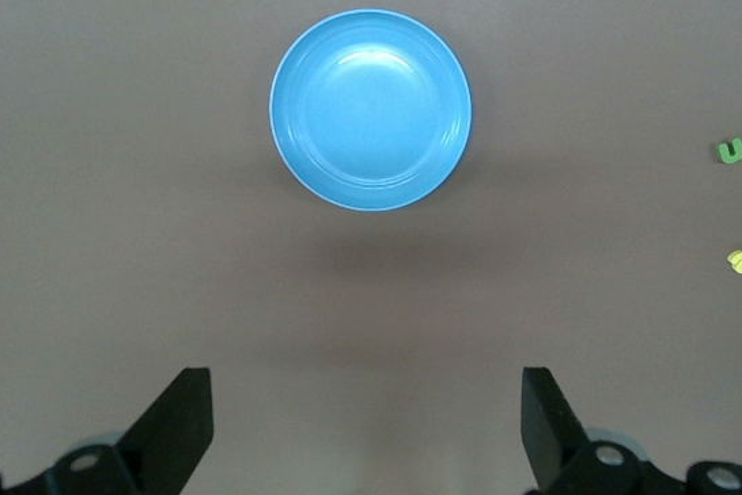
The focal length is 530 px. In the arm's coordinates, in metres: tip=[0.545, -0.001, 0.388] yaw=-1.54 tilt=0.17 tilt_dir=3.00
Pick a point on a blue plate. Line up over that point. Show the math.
Blue plate: pixel (371, 105)
Spot straight below the gripper: (402, 142)
Gap right in the picture: about -0.030 m
Gap up in the picture: about 0.037 m
Picture right, in the arm's axes = (cos(yaw), sin(yaw)) = (cos(-1.54), sin(-1.54)) = (0.031, -1.000)
Picture up, in the arm's axes = (-sin(yaw), cos(yaw)) = (1.000, 0.031)
Move = gap right * picture right + gap up * picture up = -0.030 * (0.031, -1.000) + 0.037 * (1.000, 0.031) = (0.036, 0.031) m
New position = tip + move = (0.545, -0.001) + (0.036, 0.031) = (0.581, 0.030) m
Distance to move = sqrt(0.036^2 + 0.031^2) = 0.048 m
Lined up to begin with (within 0.02 m)? 0.048 >= 0.02, so no
